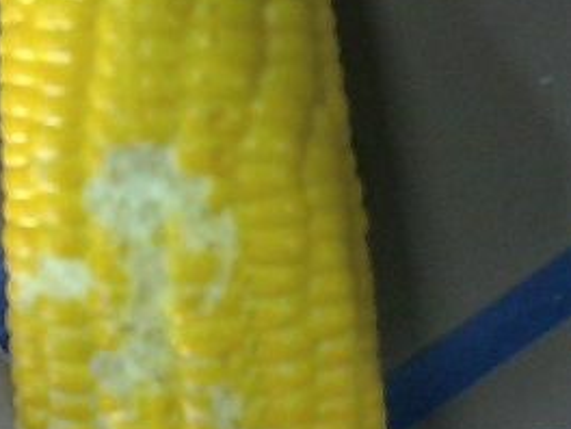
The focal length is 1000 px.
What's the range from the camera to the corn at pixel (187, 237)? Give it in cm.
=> 11.5 cm
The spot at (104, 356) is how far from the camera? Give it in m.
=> 0.118 m
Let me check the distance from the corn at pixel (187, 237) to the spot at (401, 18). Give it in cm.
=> 6.1 cm
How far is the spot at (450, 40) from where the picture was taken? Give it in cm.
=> 15.9 cm
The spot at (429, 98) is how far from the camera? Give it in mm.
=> 161 mm
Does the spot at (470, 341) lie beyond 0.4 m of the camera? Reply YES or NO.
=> NO
